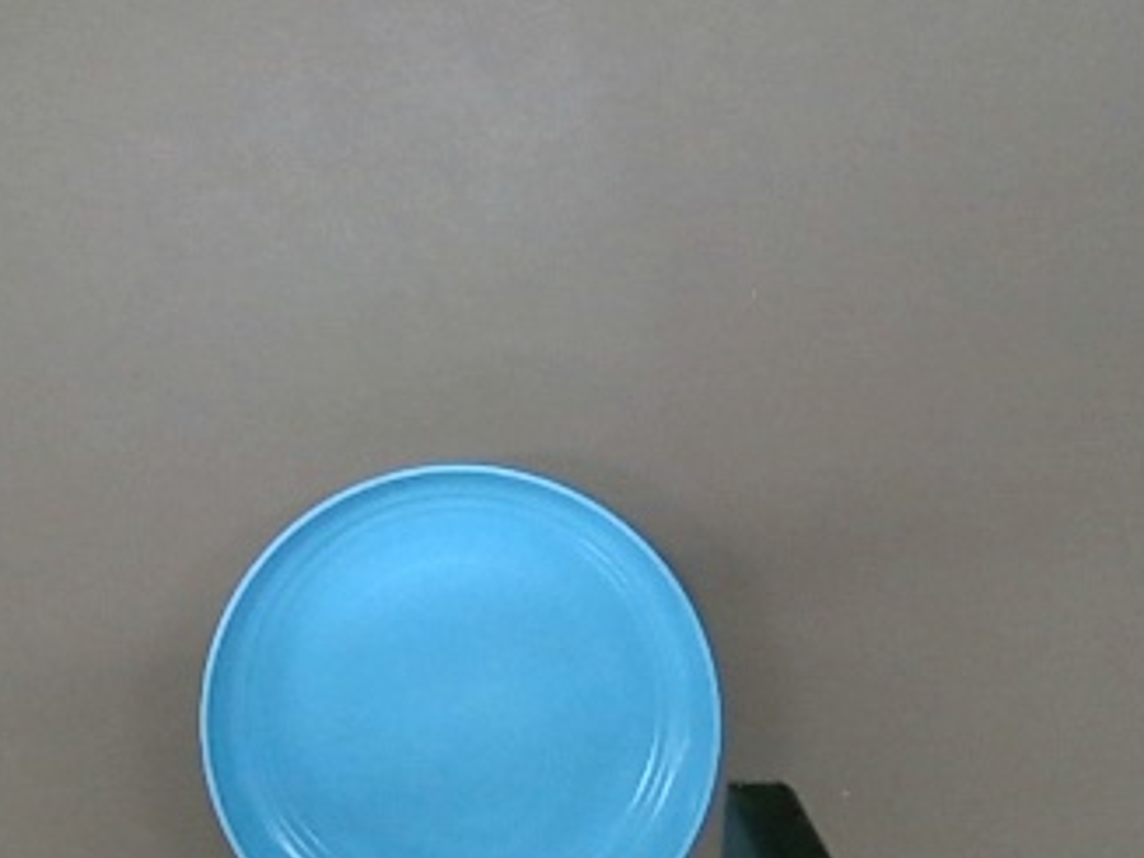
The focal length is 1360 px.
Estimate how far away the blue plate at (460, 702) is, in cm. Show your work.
Real size ~ 19.7 cm
Opposite edges: (204, 724), (718, 724)
Size in the image = 718 - 204 = 514 px
Depth = focal length * real size / size in the image = 1360 * 19.7 / 514 = 52.1 cm
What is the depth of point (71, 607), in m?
0.544
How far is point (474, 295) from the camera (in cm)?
54.0
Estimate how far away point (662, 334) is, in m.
0.537
